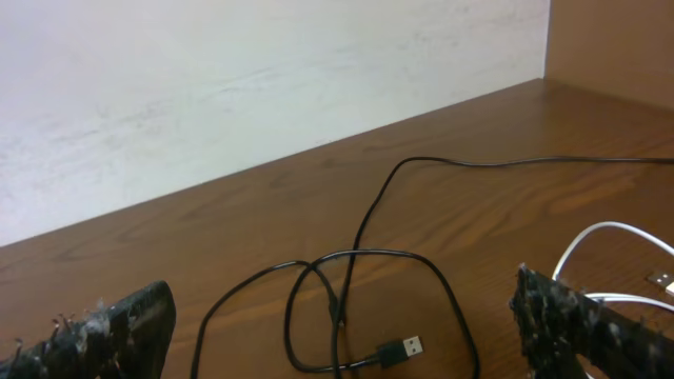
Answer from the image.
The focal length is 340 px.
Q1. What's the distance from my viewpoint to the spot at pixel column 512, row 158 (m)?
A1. It's 0.456 m away.

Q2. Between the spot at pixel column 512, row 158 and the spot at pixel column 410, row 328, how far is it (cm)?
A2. I'd say 29.6 cm.

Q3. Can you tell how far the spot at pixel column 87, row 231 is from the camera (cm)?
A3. 54.6 cm or so.

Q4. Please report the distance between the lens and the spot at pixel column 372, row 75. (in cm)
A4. I'd say 58.2 cm.

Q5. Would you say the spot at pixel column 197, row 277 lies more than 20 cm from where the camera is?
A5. yes

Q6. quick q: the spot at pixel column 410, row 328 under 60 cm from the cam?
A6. yes

